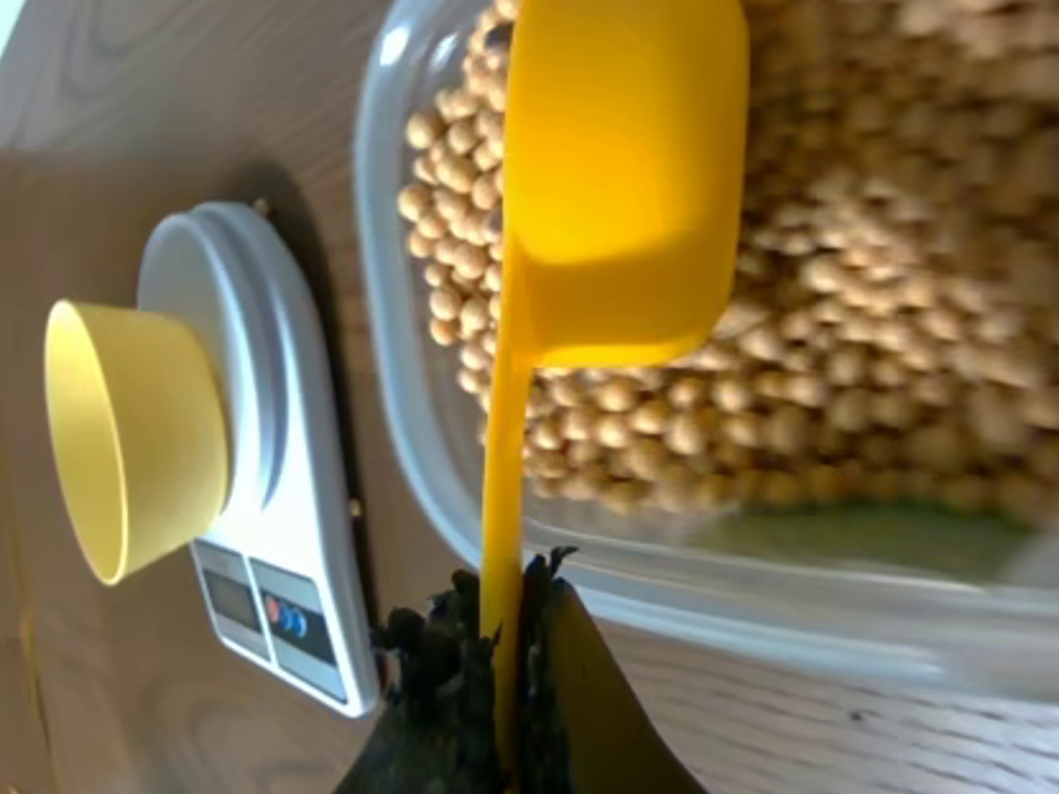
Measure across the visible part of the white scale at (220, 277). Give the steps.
Physical size ~ 22.0 cm
Edge pixels: (205, 204), (311, 696)
Apparent size = sqrt((311 - 205)**2 + (696 - 204)**2) = 503 px
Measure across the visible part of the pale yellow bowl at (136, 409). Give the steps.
Physical size ~ 9.9 cm
Edge pixels: (114, 309), (163, 555)
Apparent size = sqrt((163 - 114)**2 + (555 - 309)**2) = 251 px
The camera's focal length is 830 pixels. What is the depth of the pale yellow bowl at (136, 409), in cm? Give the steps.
Distance = focal length * physical size / apparent size = 830 * 9.9 / 251 = 32.7 cm
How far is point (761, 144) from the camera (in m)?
0.13
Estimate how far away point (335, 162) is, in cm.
32.2
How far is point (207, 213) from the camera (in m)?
0.35
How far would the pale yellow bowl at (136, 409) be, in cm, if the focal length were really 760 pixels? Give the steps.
Distance = focal length * physical size / apparent size = 760 * 9.9 / 251 = 30.0 cm
